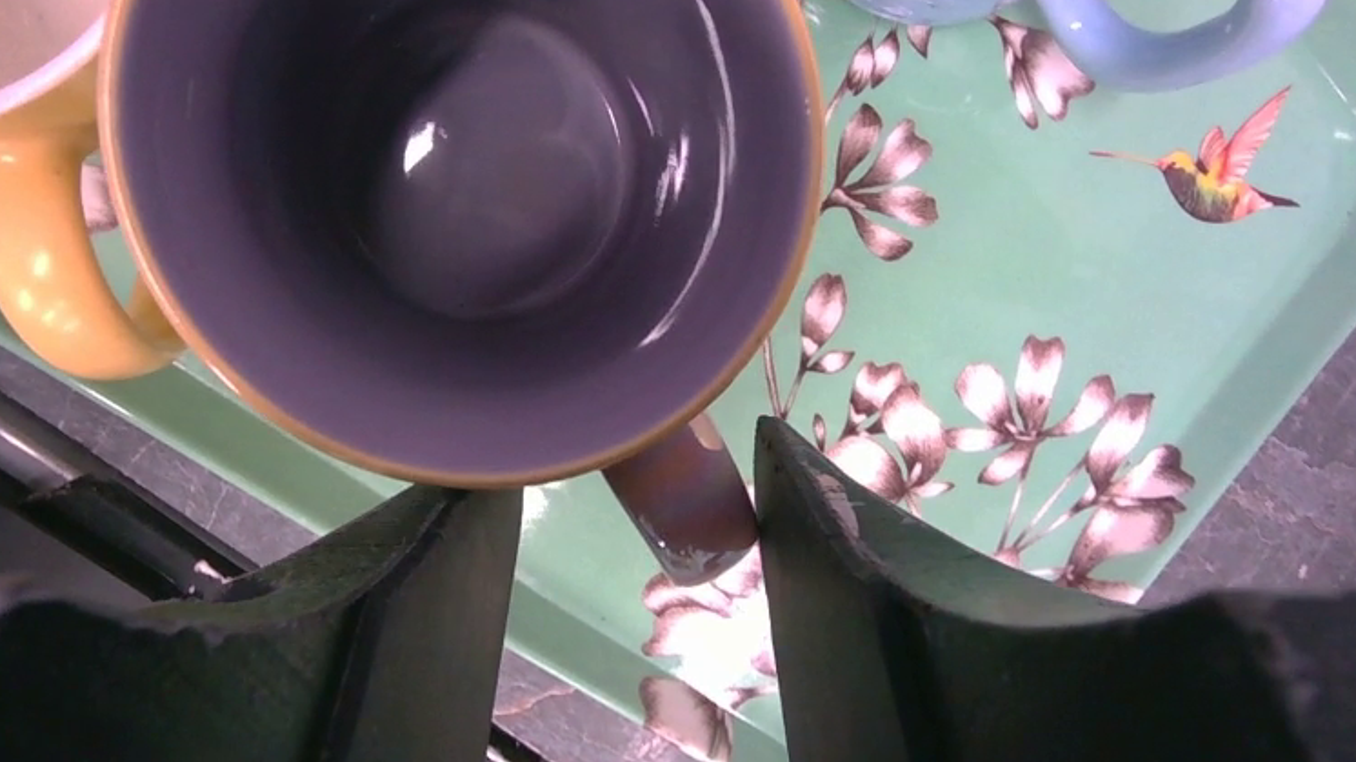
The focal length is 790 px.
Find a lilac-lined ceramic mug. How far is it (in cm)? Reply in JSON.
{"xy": [477, 177], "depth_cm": 11.5}
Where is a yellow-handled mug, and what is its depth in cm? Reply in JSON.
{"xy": [35, 231], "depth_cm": 10.6}
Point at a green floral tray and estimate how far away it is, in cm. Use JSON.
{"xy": [1096, 268], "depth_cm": 25.0}
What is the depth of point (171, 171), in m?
0.090
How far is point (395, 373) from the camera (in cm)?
10.1
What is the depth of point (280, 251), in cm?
10.1
